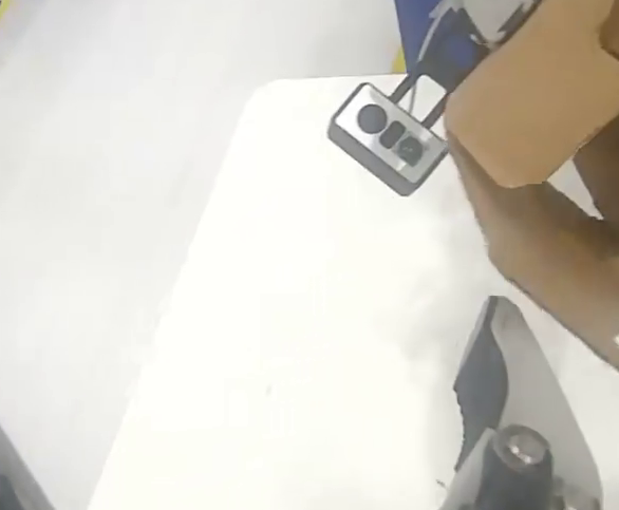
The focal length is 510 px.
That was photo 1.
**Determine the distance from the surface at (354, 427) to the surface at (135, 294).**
~47.3 in

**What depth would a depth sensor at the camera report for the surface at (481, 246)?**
~23.7 in

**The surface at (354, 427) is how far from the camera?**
~21.6 in

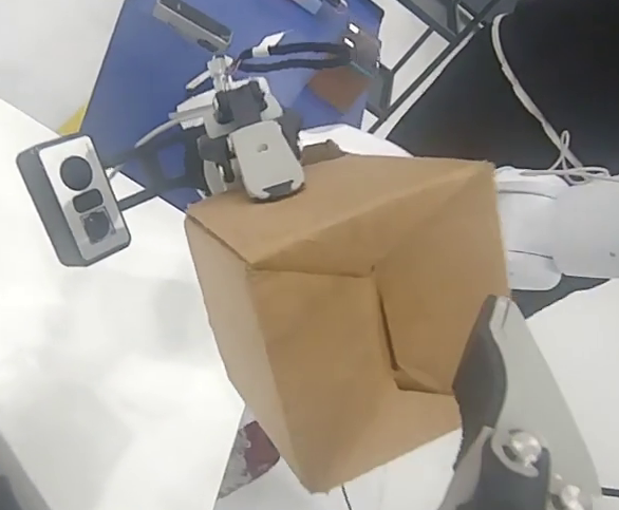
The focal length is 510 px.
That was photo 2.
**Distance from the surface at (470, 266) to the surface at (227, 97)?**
~5.2 in

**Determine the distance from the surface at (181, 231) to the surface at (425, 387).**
~23.4 in

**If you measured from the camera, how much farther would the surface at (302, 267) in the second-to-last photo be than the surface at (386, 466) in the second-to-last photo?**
~5.2 in

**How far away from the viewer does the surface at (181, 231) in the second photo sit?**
~27.7 in

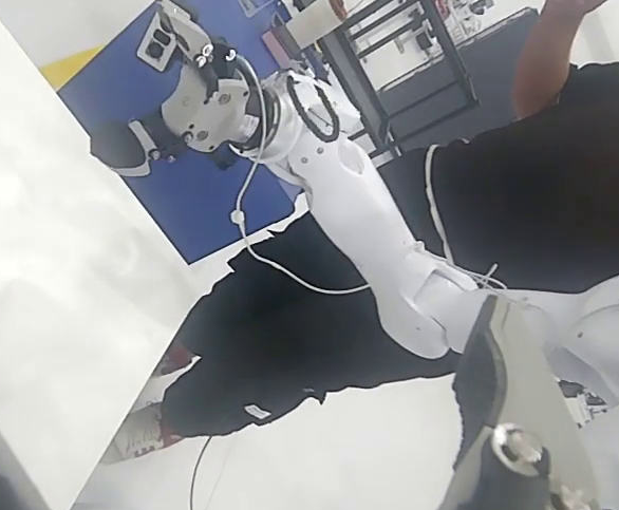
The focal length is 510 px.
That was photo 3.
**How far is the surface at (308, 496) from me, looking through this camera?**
~80.1 in

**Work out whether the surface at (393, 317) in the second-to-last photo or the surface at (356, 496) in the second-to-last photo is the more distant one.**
the surface at (356, 496) in the second-to-last photo

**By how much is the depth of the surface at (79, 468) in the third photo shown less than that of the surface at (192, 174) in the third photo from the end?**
47.6 in

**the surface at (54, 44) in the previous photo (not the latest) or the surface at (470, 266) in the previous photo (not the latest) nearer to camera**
the surface at (470, 266) in the previous photo (not the latest)

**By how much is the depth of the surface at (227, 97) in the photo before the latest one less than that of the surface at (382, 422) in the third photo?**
103.5 in

